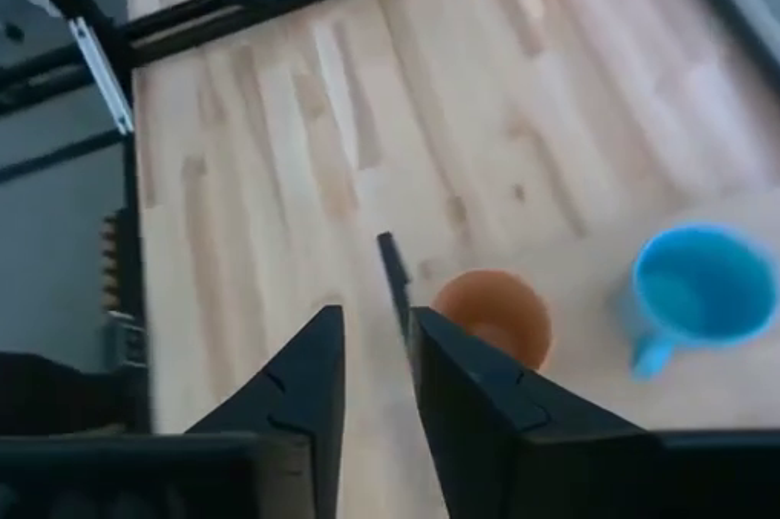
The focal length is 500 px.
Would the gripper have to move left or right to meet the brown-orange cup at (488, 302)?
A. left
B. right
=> B. right
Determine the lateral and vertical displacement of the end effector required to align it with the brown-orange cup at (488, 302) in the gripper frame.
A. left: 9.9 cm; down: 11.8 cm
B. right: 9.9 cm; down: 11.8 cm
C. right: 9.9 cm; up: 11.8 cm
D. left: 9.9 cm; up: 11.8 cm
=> B. right: 9.9 cm; down: 11.8 cm
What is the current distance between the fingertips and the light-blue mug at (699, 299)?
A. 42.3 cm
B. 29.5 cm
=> A. 42.3 cm
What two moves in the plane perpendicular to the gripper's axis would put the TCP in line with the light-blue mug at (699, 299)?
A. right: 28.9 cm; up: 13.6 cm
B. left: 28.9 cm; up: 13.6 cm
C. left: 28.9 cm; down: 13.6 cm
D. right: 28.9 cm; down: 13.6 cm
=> D. right: 28.9 cm; down: 13.6 cm
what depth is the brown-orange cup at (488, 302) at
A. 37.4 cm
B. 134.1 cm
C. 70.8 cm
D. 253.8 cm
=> A. 37.4 cm
